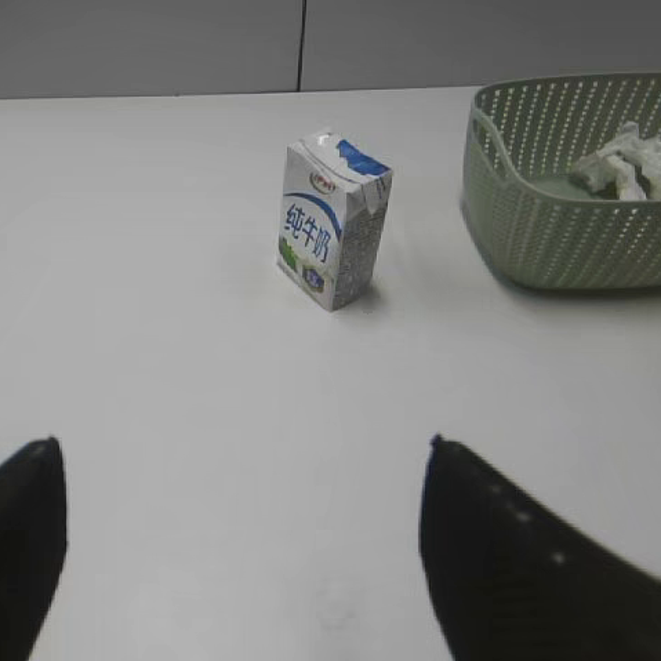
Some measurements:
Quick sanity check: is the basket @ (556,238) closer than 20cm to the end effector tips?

No.

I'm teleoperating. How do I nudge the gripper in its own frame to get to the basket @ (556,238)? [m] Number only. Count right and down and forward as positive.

+0.207, +0.038, +0.333

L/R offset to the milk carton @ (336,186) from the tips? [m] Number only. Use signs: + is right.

+0.061

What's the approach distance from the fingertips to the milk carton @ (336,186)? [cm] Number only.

32.6

